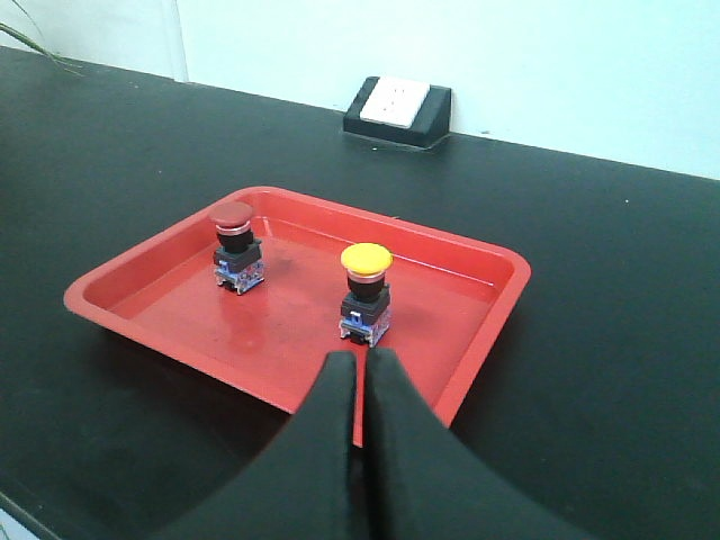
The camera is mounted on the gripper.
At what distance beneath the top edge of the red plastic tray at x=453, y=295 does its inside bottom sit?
3.0 centimetres
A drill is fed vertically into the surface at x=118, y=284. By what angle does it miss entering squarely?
74°
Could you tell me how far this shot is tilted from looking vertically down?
56°
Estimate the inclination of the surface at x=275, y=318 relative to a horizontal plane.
1°
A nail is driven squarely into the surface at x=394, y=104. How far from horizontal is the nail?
58°
